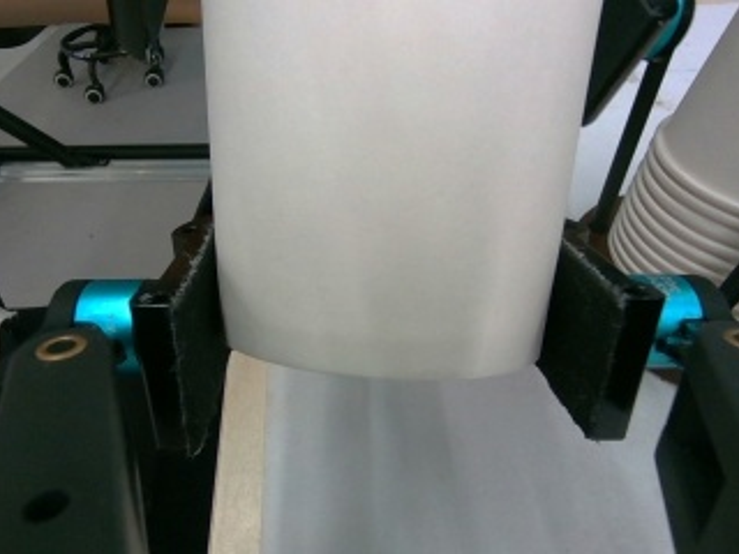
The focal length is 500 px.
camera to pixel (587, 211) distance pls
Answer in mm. 251 mm.
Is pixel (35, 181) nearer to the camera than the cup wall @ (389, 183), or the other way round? The cup wall @ (389, 183).
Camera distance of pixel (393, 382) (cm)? 18.1 cm.
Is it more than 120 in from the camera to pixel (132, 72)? No.
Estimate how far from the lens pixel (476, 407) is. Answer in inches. 6.9 in.
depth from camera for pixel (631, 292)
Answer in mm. 79 mm.
